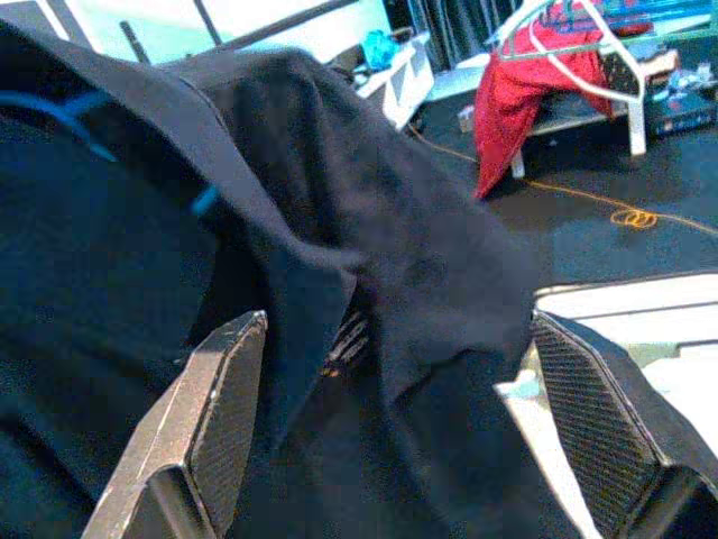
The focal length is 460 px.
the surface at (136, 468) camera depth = 6.9 centimeters
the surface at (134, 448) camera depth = 7.3 centimeters
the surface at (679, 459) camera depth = 6.7 centimeters
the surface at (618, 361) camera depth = 8.6 centimeters
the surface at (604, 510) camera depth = 7.8 centimeters
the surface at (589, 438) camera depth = 8.4 centimeters
